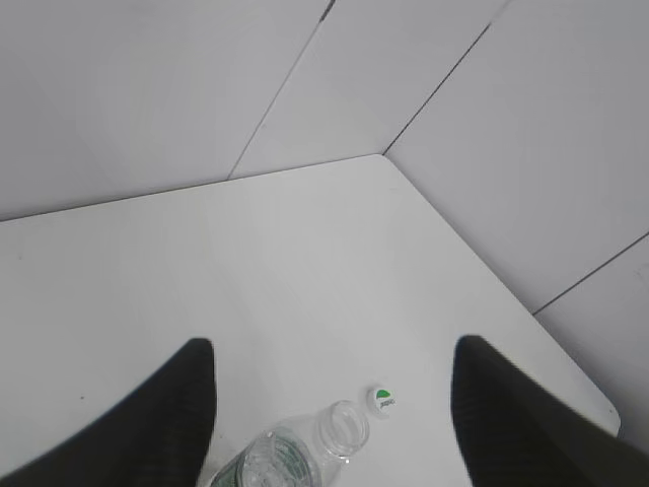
cap pixel	column 384, row 399
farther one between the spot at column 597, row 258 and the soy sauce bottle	Not in view
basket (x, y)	No basket visible
